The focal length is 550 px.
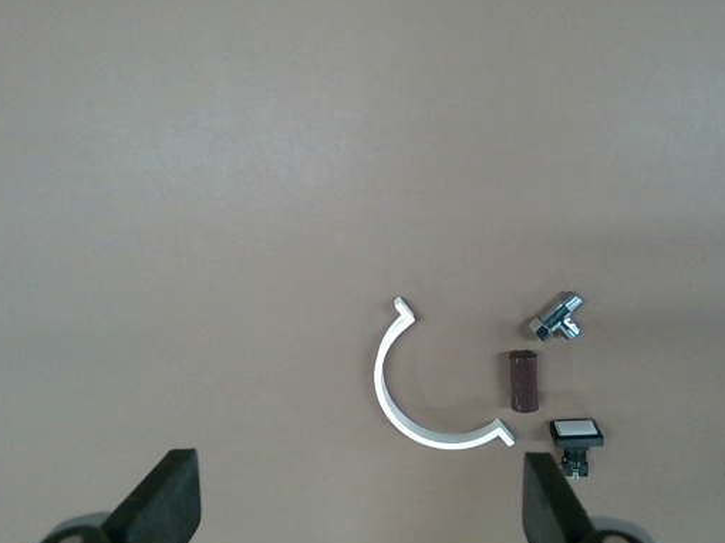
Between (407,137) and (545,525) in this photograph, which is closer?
(545,525)

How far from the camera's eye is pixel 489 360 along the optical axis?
59.5cm

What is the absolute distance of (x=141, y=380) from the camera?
0.65m

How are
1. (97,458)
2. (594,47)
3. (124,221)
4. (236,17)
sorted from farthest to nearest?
(97,458), (124,221), (236,17), (594,47)

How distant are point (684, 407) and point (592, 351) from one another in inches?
4.71

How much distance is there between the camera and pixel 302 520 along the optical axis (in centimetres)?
65.2

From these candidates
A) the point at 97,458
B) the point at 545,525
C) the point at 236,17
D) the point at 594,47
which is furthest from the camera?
the point at 97,458

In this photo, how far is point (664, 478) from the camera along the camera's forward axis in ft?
1.94

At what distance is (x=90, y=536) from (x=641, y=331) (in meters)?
0.57

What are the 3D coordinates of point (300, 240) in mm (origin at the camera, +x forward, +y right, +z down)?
(601, -66, -33)

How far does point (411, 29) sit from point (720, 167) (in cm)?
34.2

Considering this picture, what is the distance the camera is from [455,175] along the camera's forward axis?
570mm

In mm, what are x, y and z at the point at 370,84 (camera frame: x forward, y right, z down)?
(567, 9, -192)

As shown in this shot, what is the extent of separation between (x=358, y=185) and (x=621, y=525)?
1.584 feet

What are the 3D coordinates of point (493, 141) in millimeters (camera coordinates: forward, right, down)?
(560, 136, -134)

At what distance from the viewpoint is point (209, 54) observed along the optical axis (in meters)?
0.58

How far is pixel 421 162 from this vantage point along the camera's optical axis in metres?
0.57

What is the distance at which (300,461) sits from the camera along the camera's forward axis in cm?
64.0

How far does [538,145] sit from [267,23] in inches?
11.96

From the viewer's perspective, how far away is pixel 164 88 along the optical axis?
594mm

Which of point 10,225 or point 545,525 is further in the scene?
point 10,225

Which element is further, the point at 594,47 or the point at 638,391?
the point at 638,391

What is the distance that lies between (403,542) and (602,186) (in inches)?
18.10
